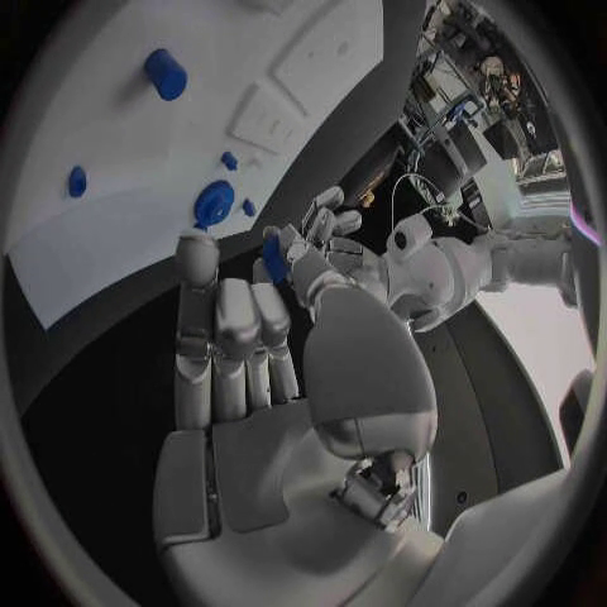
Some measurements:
Is a round blue disc visible? Answer yes or no. Yes
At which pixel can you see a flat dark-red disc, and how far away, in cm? No flat dark-red disc in this image
